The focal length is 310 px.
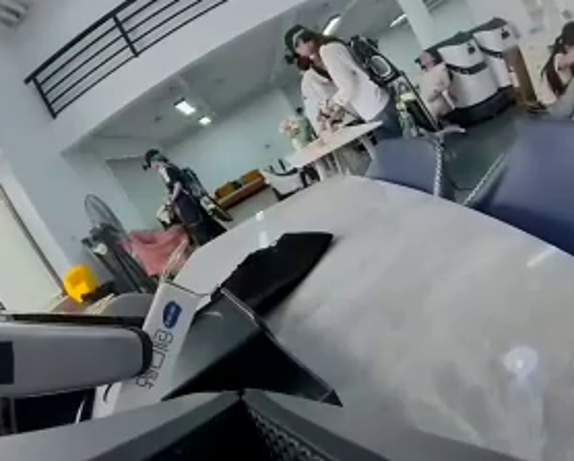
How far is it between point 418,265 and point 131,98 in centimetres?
420.4

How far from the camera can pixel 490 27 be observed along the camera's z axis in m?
2.985

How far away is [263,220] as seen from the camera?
1046 mm

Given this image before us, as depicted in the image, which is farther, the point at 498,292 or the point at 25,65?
the point at 25,65

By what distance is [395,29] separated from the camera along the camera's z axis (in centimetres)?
431.2

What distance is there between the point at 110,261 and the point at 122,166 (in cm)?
229.0

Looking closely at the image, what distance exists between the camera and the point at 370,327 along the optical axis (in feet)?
1.111

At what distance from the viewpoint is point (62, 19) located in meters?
3.121

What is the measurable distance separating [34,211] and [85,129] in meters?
1.408

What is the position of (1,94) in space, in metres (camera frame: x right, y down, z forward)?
(-3.438, -1.738, 2.738)

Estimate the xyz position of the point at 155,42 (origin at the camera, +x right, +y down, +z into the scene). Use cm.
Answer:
(-159.3, -239.9, 339.8)

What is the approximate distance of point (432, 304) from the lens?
32.0 centimetres

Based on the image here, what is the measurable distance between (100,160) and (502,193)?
199.48 inches

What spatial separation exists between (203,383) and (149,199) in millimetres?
5215

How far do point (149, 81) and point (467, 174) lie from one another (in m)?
3.658

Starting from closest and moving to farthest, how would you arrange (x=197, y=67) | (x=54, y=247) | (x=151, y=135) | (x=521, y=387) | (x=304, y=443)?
(x=304, y=443)
(x=521, y=387)
(x=54, y=247)
(x=197, y=67)
(x=151, y=135)

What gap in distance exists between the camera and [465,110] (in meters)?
3.205

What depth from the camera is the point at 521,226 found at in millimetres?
405

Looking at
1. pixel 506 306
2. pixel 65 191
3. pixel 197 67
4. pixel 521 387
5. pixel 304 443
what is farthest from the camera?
pixel 197 67

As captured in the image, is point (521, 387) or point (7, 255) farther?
point (7, 255)

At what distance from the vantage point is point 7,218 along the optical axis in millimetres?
2733

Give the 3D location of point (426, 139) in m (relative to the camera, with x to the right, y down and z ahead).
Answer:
(0.288, -0.187, 0.617)

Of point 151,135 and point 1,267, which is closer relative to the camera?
point 1,267
